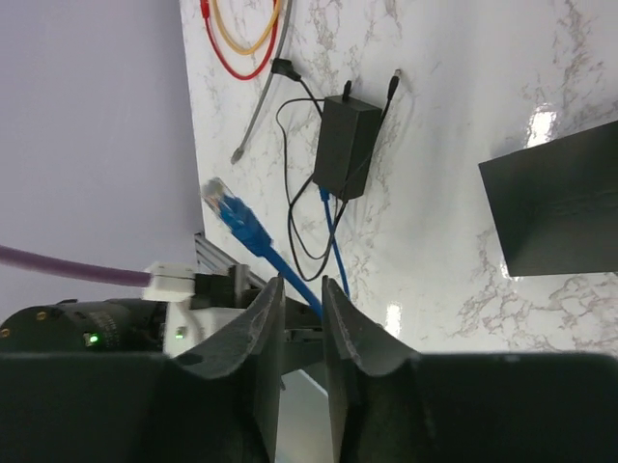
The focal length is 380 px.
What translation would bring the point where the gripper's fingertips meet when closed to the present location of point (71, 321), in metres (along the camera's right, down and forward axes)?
(-0.122, 0.026, 0.047)

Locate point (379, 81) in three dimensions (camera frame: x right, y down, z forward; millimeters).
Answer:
(77, -161, 400)

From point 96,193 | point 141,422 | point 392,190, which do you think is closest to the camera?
point 141,422

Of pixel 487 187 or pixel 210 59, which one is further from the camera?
pixel 210 59

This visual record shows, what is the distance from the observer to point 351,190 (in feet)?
1.452

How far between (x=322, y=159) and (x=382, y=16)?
16.0 centimetres

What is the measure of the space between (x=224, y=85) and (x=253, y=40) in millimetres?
119

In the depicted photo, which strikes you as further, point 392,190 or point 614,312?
point 392,190

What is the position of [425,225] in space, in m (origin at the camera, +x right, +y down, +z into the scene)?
(0.125, -0.008, 0.400)

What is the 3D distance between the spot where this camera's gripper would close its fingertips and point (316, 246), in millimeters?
413

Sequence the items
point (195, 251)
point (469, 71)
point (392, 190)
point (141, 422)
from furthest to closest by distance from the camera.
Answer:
point (195, 251) → point (392, 190) → point (469, 71) → point (141, 422)

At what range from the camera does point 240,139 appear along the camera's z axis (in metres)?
0.658

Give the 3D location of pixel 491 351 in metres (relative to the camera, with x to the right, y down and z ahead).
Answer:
(0.183, 0.119, 0.374)

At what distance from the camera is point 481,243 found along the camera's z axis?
355 millimetres

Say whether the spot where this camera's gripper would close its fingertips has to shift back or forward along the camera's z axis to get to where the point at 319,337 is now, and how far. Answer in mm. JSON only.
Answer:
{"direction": "forward", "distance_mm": 115}

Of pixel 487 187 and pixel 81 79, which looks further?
pixel 81 79

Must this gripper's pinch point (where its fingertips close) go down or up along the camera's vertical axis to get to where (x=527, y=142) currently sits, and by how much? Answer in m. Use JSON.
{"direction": "up", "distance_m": 0.094}

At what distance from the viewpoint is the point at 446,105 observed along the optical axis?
34.8 cm

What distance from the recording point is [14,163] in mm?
676

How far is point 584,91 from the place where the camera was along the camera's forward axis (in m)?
0.265

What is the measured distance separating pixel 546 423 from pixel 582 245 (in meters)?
0.297

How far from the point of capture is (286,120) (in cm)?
54.3

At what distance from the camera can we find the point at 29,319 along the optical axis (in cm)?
19.4

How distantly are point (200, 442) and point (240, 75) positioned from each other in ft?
2.059

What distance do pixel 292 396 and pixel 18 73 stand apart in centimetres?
76.4

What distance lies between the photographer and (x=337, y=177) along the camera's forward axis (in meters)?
0.435

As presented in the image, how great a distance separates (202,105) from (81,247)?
1.293 feet
